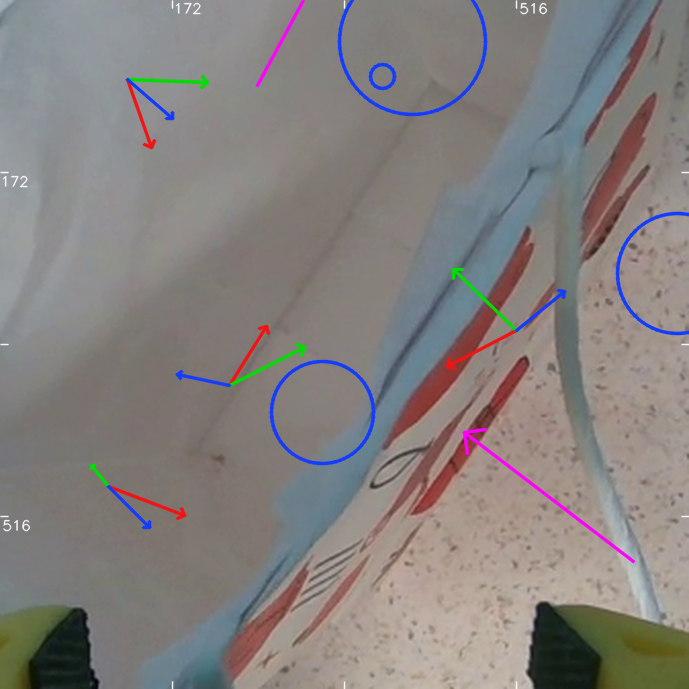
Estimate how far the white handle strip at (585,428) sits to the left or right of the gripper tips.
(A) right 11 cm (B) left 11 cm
A
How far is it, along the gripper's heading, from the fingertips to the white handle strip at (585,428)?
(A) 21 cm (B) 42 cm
A
